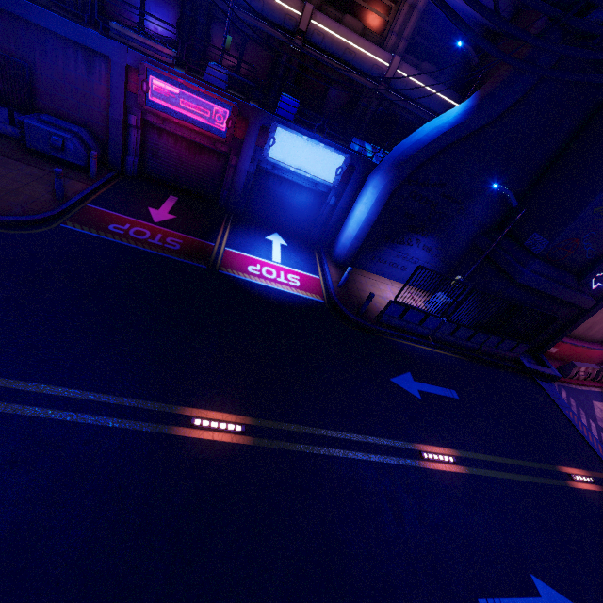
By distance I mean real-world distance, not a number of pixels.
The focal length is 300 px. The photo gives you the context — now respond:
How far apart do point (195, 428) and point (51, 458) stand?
243cm

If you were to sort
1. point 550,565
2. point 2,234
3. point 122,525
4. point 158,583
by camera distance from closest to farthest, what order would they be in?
1. point 158,583
2. point 122,525
3. point 550,565
4. point 2,234

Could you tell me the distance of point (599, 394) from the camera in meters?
16.2

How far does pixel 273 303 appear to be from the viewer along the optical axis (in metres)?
11.0

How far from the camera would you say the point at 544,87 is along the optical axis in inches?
446

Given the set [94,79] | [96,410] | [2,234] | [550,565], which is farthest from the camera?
[94,79]

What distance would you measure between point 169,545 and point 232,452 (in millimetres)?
1823

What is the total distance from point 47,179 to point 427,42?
64.5 feet

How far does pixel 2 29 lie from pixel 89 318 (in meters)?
11.9

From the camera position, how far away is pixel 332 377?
9.34 metres

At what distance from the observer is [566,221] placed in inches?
465

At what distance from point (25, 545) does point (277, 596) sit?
12.8 ft

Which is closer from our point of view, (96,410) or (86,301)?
(96,410)

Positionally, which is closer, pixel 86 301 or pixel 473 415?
pixel 86 301

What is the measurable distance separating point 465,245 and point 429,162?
499 cm

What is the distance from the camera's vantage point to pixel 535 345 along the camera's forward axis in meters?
15.9

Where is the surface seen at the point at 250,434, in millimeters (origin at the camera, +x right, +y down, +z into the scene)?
(-1179, 3061, 6922)

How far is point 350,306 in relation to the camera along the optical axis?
12.6 m

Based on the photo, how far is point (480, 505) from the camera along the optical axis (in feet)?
25.9

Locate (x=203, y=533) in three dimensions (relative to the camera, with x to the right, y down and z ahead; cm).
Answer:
(-170, 404, 525)

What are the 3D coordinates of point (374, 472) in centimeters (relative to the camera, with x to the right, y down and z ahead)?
(180, 421, 743)

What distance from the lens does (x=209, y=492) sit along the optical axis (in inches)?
226

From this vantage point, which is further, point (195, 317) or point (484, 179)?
point (484, 179)
